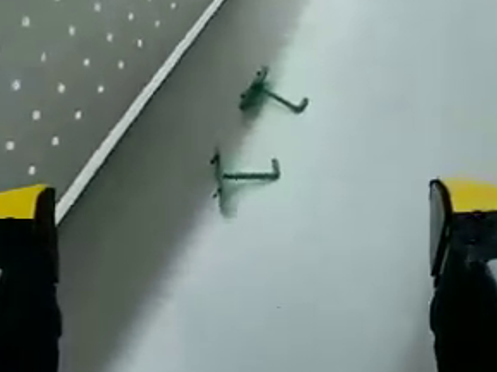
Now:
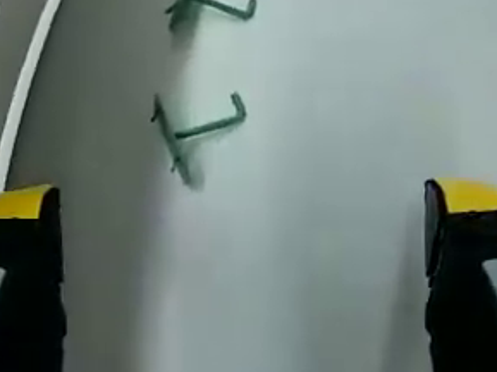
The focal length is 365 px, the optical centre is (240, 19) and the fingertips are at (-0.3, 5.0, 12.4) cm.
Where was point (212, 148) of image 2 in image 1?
[249, 194]
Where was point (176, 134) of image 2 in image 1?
[224, 175]
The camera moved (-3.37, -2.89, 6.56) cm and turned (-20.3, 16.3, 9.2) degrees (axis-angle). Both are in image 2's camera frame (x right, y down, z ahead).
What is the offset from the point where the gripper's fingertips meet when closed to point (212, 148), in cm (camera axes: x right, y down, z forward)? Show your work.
In image 1: (249, 194)
Lens distortion: too large to triangulate
Depth ≈ 16.9 cm
Right of the camera ≈ -1.4 cm
Down from the camera ≈ 6.3 cm
Offset = (right, down, depth) − fingertips = (-1.4, 6.3, 16.9) − (-0.3, 5.0, 12.4) = (-1.1, 1.3, 4.5) cm
If I closed now, would that point be between the fingertips? no
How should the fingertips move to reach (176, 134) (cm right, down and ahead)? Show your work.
In image 1: (224, 175)
Lens distortion: too large to triangulate
Depth ≈ 16.5 cm
Right of the camera ≈ -3.1 cm
Down from the camera ≈ 5.5 cm
Offset = (right, down, depth) − fingertips = (-3.1, 5.5, 16.5) − (-0.3, 5.0, 12.4) = (-2.8, 0.5, 4.1) cm
If I closed now, would that point be between the fingertips? no
